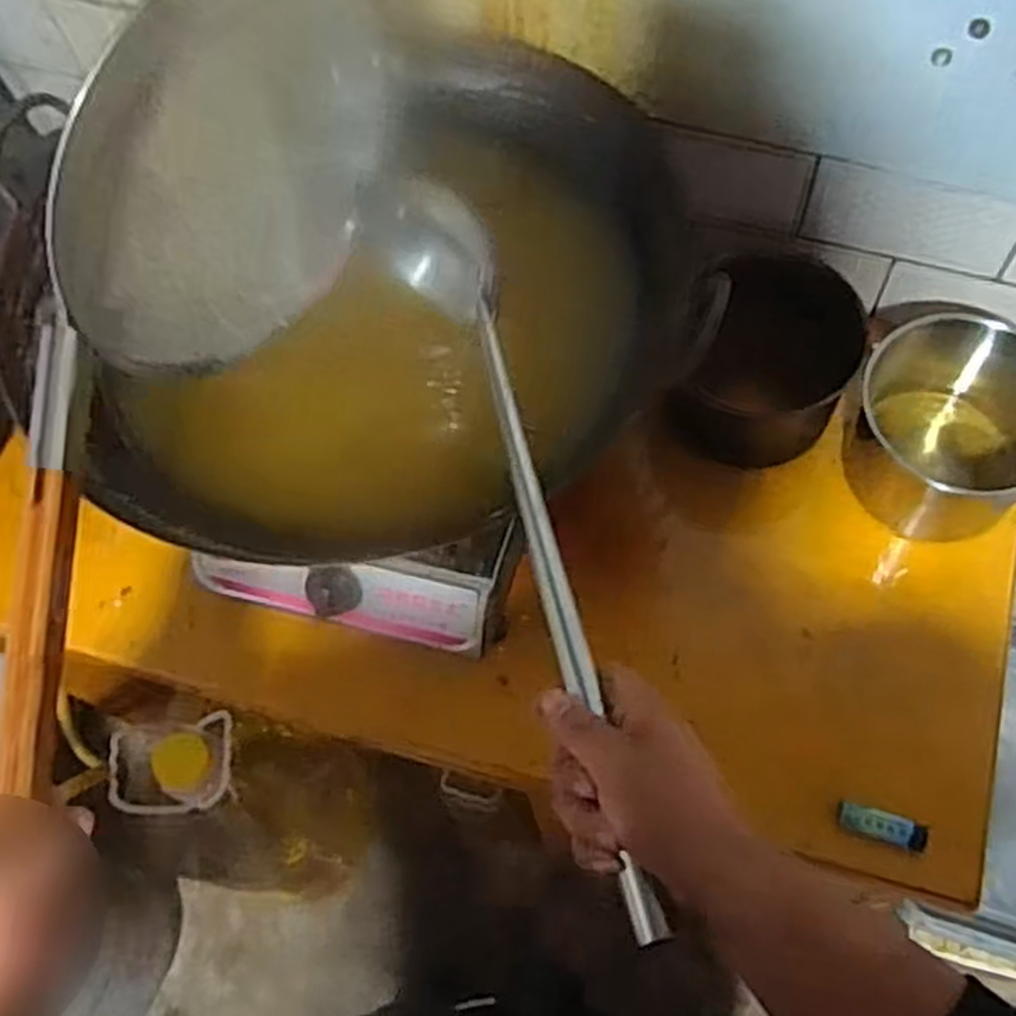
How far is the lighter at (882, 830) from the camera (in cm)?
82.4
